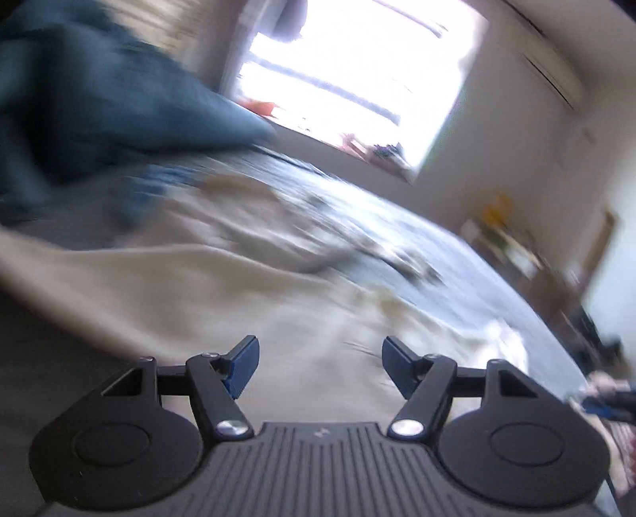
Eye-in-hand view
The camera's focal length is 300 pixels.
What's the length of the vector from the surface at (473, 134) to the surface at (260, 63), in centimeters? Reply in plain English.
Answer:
Measured in 3D, the distance from the surface at (473, 134) to the surface at (260, 63) is 199.1 centimeters.
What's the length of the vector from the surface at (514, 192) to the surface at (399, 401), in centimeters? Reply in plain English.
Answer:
Measured in 3D, the distance from the surface at (514, 192) to the surface at (399, 401) is 249.7 centimeters.
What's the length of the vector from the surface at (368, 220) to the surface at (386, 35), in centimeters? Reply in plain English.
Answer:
Measured in 3D, the distance from the surface at (368, 220) to the surface at (386, 35) is 240.2 centimeters.
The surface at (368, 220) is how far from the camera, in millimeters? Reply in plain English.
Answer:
Seen from the camera, the surface at (368, 220) lies at a depth of 951 millimeters.
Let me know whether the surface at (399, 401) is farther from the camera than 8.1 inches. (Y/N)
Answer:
Y
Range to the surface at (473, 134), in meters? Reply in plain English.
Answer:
Seen from the camera, the surface at (473, 134) lies at a depth of 1.919 meters.
